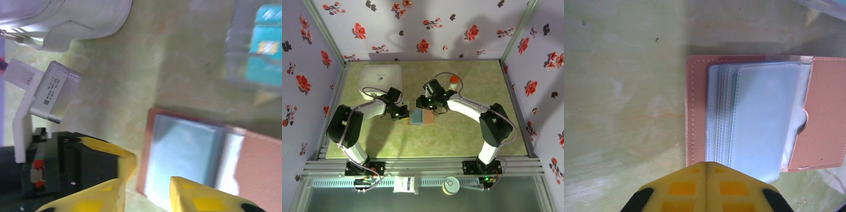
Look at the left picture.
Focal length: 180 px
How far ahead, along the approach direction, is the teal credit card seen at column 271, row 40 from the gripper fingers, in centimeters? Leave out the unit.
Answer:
5.9
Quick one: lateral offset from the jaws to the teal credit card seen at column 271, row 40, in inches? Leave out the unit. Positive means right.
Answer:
3.2
